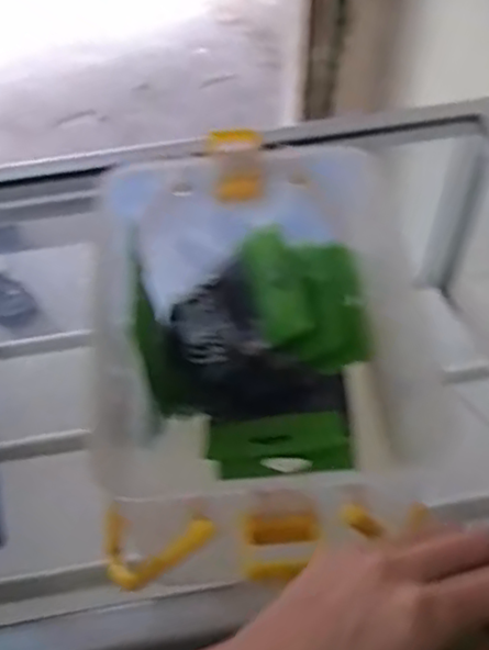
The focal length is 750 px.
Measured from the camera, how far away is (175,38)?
2357 millimetres

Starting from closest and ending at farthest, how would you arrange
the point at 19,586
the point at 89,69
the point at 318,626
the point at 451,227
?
the point at 318,626
the point at 19,586
the point at 451,227
the point at 89,69

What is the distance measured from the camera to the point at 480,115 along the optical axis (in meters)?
0.805

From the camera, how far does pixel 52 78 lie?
2.297m

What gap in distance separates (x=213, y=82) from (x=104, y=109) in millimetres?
371

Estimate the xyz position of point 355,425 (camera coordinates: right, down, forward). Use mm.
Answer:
(81, 74, 551)

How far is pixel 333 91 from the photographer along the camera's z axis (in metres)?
1.453

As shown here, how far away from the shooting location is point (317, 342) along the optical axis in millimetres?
512

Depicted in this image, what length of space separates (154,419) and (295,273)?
0.146 m

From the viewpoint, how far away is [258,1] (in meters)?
2.496

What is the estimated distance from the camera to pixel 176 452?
0.555 meters

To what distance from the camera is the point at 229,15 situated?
96.66 inches

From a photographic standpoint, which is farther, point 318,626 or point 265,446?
point 265,446

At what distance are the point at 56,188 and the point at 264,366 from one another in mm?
362

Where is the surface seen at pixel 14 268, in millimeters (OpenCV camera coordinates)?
(-544, -133, 1781)

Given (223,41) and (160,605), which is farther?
(223,41)

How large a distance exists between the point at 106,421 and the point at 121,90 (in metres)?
1.996

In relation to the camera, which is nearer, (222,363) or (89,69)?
(222,363)

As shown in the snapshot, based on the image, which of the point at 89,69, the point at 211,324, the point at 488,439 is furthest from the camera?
the point at 89,69

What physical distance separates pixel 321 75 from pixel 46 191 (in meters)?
0.816

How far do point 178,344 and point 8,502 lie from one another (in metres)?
0.271

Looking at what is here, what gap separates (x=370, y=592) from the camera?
0.871 ft

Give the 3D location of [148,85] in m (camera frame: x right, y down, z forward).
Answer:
(-0.292, -0.728, 2.342)
